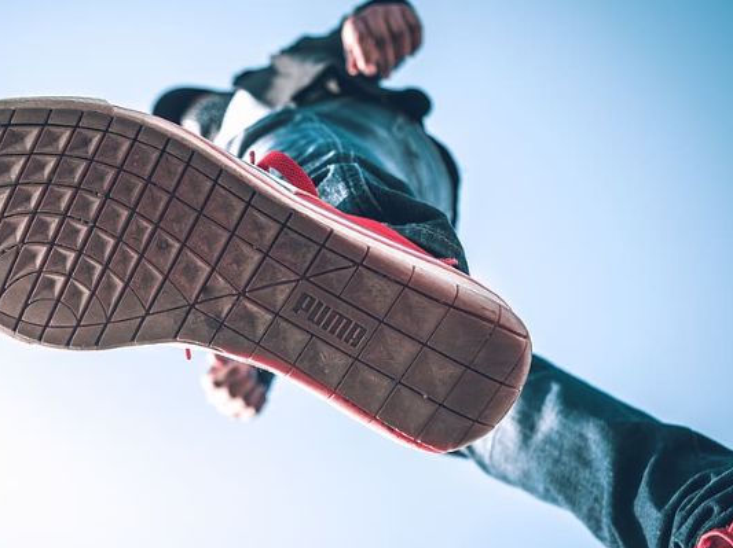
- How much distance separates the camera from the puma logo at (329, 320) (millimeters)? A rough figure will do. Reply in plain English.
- That's 578 mm.
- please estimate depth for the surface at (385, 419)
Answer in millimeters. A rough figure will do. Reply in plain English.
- The camera is 581 mm from the surface at (385, 419).
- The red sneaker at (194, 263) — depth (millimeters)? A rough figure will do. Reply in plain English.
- 585 mm.
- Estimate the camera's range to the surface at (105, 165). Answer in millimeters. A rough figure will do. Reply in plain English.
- Approximately 581 mm.
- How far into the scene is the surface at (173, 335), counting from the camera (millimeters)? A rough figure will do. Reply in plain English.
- 598 mm or so.
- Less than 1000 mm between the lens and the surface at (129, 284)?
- yes
